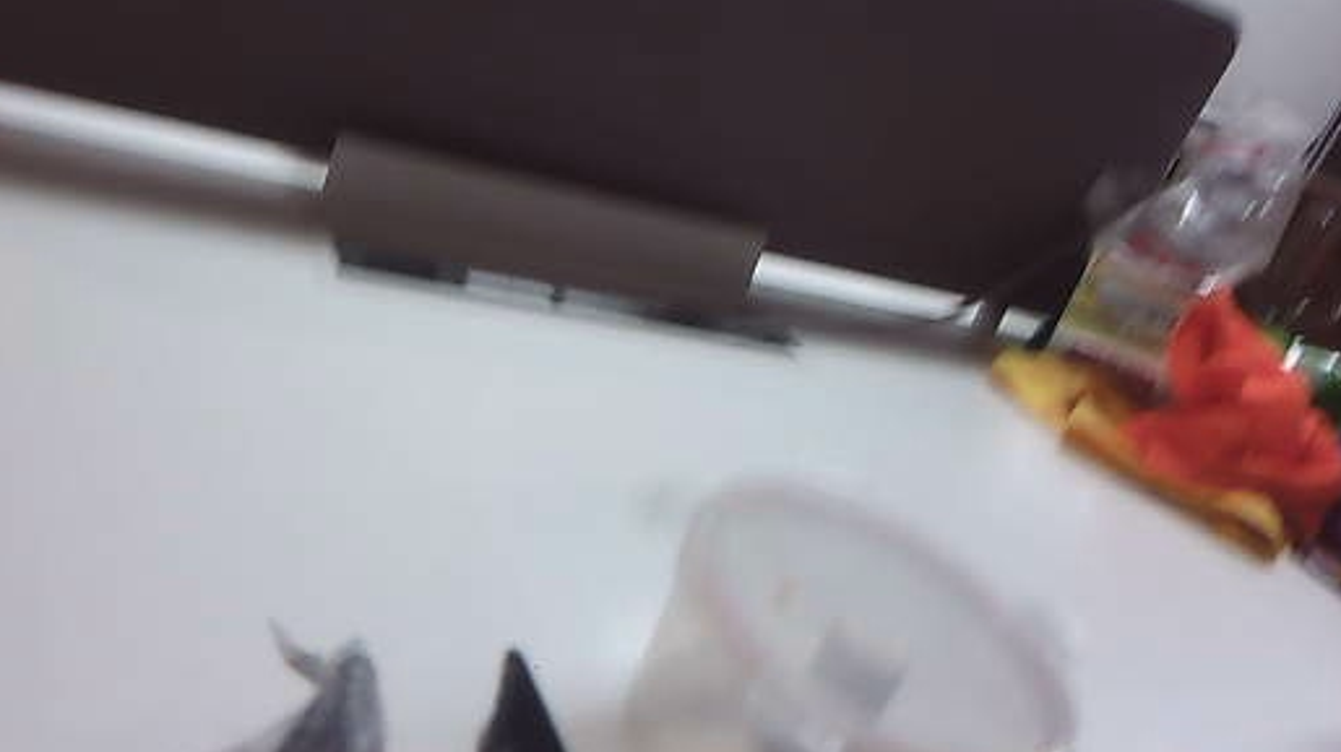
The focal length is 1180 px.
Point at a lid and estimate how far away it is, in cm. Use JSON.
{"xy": [860, 631], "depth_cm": 49.4}
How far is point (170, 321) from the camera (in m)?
0.626
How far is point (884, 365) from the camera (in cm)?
95.3
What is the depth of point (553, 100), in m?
0.865
